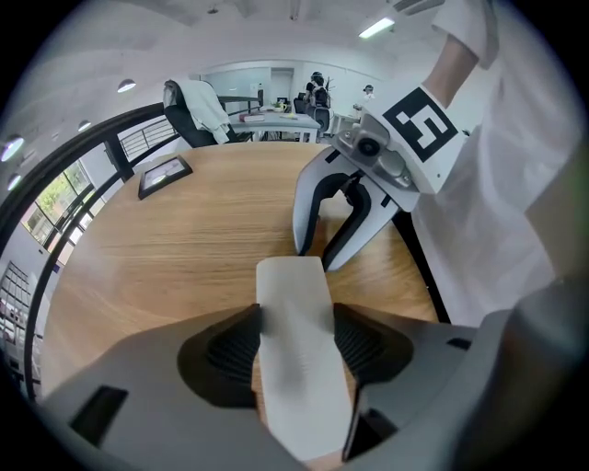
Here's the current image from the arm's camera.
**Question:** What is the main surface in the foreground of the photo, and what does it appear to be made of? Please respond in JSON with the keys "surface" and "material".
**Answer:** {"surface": "table", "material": "wood or a wood-look finish"}

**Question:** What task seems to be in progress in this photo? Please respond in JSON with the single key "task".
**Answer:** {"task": "handling a white, elongated object with a pair of grippers"}

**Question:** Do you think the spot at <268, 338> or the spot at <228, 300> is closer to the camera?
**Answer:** the spot at <268, 338>

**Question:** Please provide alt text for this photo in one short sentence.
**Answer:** A fisheye view shows a gripper holding a pale, elongated object while a second gripper is positioned nearby.

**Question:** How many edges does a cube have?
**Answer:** Twelve edges

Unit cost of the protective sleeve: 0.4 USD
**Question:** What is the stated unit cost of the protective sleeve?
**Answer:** 0.4 USD

